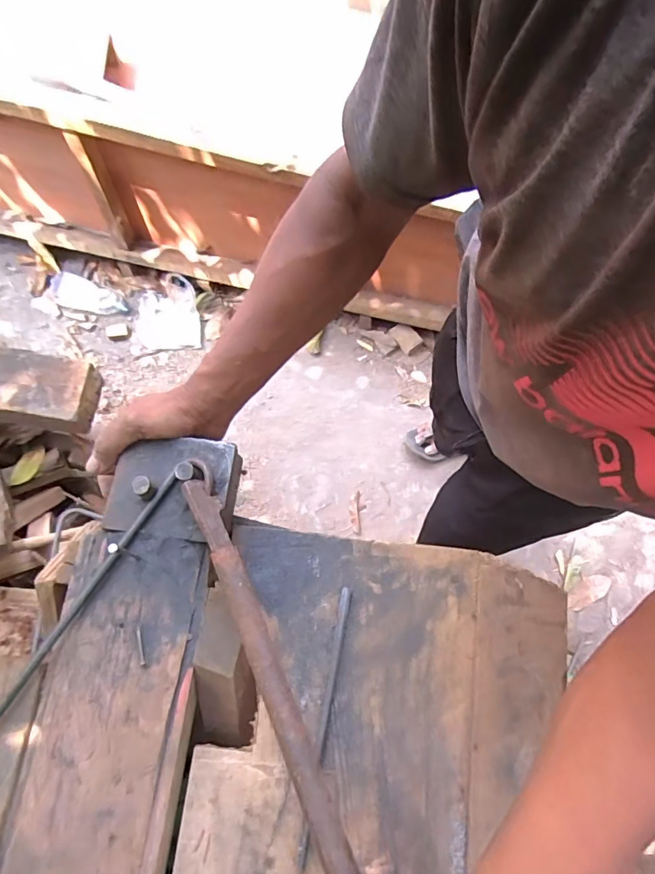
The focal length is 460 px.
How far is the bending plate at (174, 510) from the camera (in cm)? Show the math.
Opposite edges: (110, 492), (237, 492)
Physical span ~ 11.1 cm
Span in pixels = 237 - 110 = 127 px
Depth = focal length * physical span / span in pixels = 460 * 11.1 / 127 = 40.2 cm
